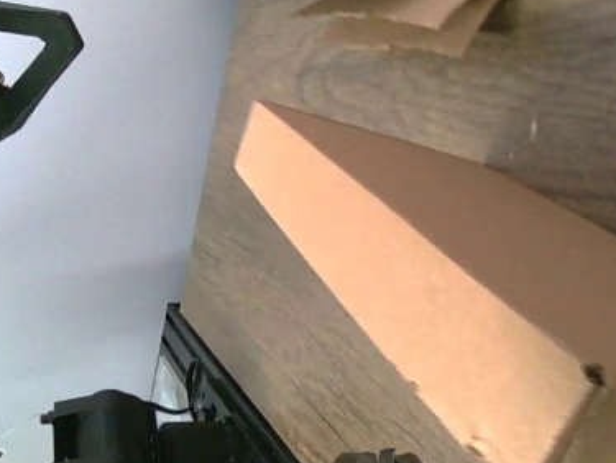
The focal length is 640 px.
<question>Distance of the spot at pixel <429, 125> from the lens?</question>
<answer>approx. 14.9 in</answer>
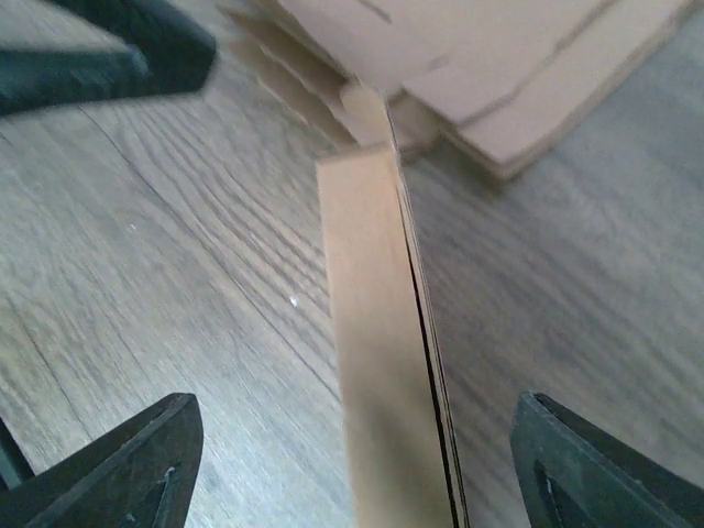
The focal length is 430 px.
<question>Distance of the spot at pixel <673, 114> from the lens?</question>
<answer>approx. 11.6 in</answer>
